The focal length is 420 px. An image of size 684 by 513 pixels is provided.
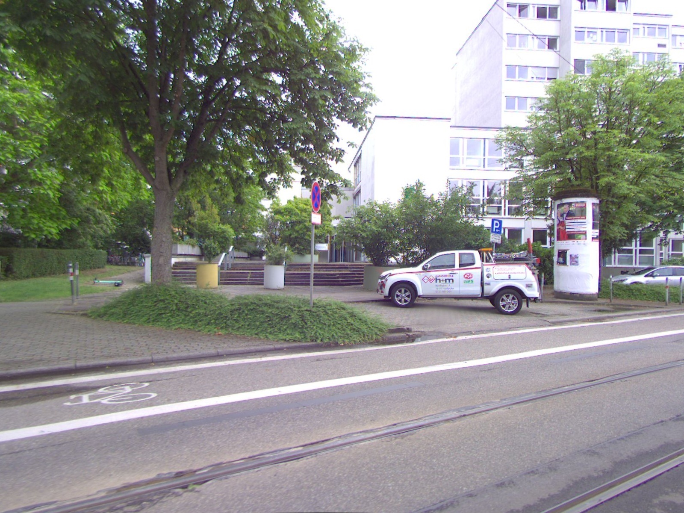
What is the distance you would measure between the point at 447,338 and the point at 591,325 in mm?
4482

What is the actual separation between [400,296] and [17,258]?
16.1m

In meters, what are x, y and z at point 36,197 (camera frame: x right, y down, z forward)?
(-14.45, -2.67, 19.33)

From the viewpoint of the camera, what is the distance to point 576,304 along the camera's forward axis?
49.6 ft

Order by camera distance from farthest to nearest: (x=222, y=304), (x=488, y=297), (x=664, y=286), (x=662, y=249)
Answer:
(x=662, y=249) > (x=664, y=286) > (x=488, y=297) > (x=222, y=304)

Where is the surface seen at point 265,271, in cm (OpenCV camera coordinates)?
(-324, 61, 1769)

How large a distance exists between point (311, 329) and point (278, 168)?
21.3ft

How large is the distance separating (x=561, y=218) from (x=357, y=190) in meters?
25.2

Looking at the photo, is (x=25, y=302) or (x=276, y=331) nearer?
(x=276, y=331)

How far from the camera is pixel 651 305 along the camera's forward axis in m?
15.1

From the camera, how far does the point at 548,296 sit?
16.5 meters

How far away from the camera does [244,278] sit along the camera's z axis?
2015 centimetres

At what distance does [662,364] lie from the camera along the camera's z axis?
253 inches

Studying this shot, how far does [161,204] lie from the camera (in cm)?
956

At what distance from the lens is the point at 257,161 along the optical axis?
1282cm

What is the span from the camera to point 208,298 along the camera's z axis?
911 centimetres

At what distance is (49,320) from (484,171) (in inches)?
1279

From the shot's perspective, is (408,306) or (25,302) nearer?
(25,302)

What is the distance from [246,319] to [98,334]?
2.66 metres

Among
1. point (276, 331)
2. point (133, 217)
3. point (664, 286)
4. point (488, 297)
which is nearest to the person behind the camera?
point (276, 331)

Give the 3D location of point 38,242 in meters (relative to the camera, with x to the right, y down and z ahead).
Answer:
(-15.26, -0.69, 20.56)

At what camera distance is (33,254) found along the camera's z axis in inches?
725
